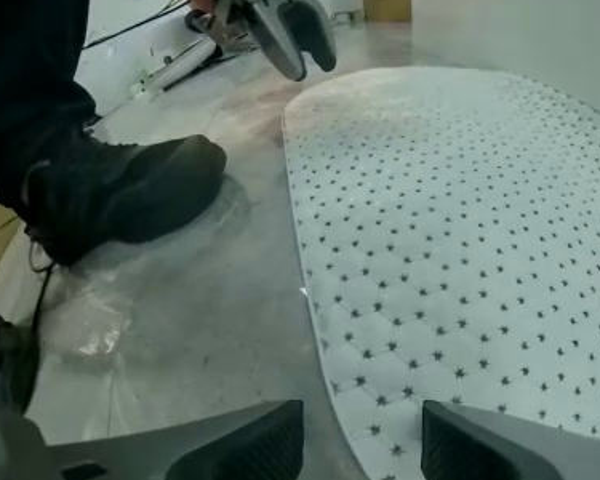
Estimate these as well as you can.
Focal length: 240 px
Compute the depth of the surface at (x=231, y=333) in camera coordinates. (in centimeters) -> approximately 14.3 centimeters
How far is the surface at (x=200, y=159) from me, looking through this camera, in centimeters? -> approximately 22.5 centimeters
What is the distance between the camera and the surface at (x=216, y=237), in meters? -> approximately 0.203 meters
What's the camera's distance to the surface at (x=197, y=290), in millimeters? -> approximately 175 millimeters
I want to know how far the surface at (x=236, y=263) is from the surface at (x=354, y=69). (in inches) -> approximately 19.9 inches
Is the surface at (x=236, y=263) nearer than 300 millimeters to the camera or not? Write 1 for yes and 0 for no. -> 1
